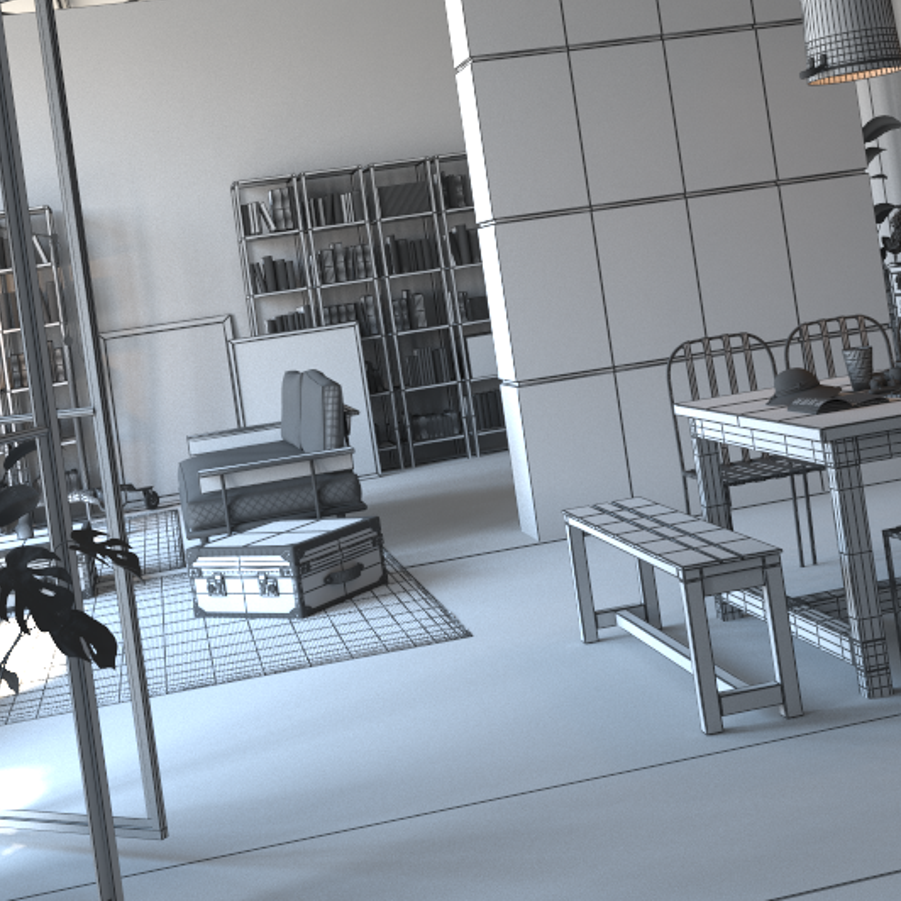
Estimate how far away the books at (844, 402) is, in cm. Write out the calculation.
Opposite edges: (787, 410), (887, 397)
Physical size ≈ 31.8 cm
Size in the image = √((887 − 787)² + (410 − 397)²) = 101 px
Focal length ≈ 1500 px
Distance = focal length × physical size / size in the image = 1500 × 31.8 / 101 = 472.3 cm
